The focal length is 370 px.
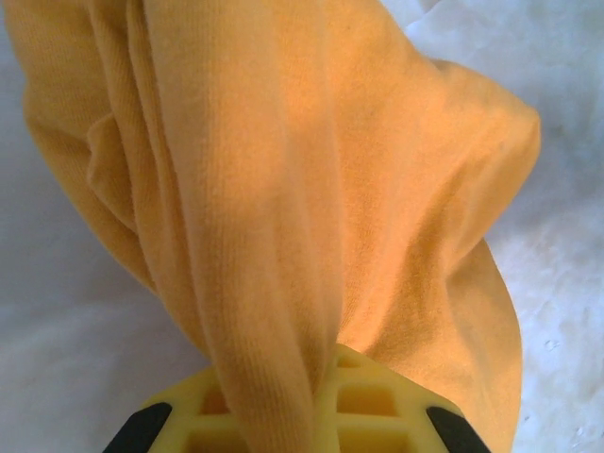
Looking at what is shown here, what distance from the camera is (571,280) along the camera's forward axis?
267 mm

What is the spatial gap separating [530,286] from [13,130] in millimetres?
285

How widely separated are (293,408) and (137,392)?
3.88 inches

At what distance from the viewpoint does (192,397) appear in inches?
2.58

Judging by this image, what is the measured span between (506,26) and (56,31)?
261 mm

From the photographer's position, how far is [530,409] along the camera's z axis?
0.238 m

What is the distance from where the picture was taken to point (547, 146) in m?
0.260

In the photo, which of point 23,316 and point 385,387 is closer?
point 385,387

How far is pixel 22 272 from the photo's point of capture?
118mm

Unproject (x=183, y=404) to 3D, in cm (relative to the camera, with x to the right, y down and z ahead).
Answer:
(-1.9, 3.0, 6.3)

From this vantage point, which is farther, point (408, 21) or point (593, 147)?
point (593, 147)

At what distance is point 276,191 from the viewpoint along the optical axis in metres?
0.060

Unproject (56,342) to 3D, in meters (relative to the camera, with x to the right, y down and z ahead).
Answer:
(-0.079, 0.037, 0.121)

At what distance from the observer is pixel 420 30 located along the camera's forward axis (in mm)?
206

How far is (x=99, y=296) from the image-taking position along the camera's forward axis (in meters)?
0.128

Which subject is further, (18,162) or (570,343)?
(570,343)

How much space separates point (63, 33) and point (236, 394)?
0.115 metres

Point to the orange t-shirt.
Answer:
[359, 208]
